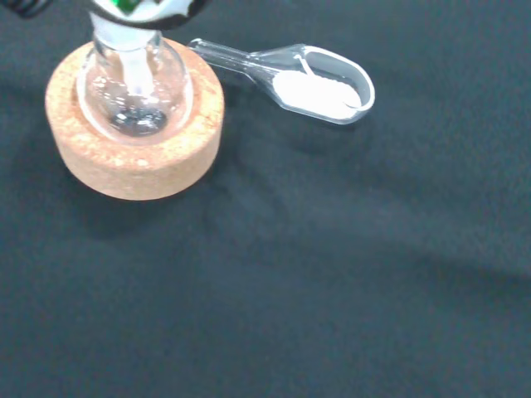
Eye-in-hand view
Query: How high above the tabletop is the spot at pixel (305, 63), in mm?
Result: 20 mm
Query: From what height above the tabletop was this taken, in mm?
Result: 217 mm
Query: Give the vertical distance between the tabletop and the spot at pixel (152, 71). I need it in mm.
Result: 52 mm
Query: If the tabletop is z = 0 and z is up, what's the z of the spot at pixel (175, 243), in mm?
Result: 0 mm
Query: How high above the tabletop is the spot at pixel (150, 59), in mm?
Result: 58 mm
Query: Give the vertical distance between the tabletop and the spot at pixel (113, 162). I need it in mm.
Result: 28 mm
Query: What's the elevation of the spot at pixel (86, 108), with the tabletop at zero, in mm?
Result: 30 mm
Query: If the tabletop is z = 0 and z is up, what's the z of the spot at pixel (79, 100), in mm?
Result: 30 mm
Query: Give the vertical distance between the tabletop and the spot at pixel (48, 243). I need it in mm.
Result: 0 mm
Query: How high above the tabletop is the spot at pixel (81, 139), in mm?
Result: 28 mm
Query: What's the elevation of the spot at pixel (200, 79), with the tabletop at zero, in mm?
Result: 30 mm
